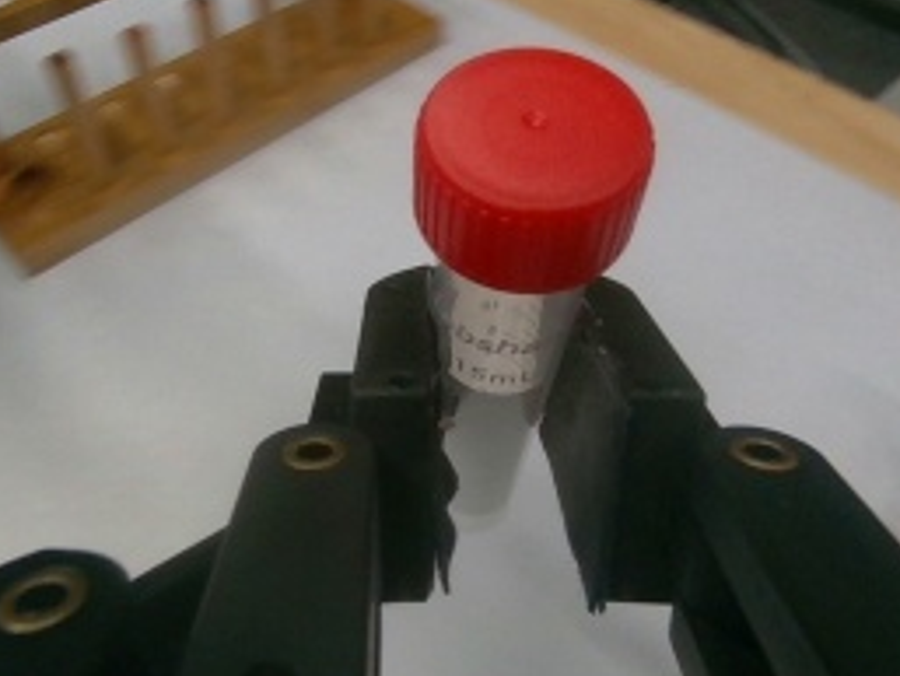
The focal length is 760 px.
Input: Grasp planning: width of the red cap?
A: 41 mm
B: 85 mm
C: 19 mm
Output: C
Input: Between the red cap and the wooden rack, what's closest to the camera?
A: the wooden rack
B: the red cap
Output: B
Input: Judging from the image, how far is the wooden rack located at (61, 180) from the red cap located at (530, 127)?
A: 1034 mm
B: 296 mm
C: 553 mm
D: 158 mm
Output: B
